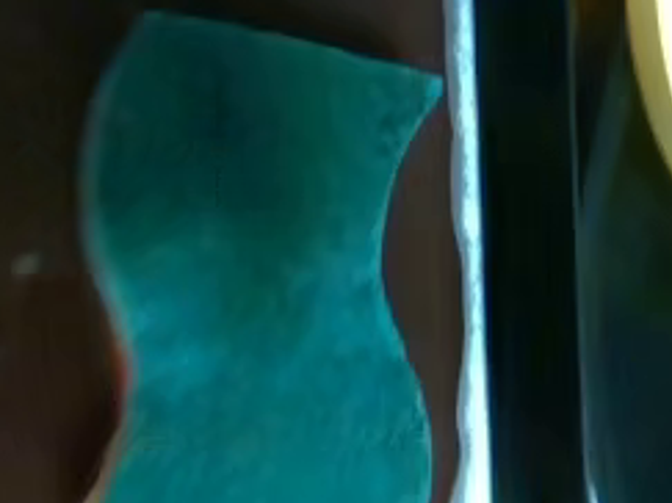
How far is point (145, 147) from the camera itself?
0.647 ft

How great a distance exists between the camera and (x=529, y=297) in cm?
21.5

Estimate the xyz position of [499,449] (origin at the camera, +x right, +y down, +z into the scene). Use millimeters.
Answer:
(37, 46, 219)

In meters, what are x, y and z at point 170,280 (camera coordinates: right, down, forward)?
(-0.037, 0.006, 0.196)

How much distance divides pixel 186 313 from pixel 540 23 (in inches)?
4.09

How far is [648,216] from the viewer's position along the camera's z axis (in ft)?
0.790

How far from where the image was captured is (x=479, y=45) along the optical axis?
0.733 ft

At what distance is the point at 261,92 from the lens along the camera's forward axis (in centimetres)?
20.6

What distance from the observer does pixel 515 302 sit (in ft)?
0.713

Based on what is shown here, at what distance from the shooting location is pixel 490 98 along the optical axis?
8.70 inches

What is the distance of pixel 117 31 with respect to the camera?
0.199m

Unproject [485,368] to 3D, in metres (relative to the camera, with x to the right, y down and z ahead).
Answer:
(0.034, 0.028, 0.220)

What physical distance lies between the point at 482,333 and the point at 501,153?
0.140ft

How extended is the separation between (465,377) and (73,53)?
118mm

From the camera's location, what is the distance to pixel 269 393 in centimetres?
20.0

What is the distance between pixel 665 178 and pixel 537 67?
5.3cm

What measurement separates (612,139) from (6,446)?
0.164 meters

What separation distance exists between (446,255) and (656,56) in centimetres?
6.5
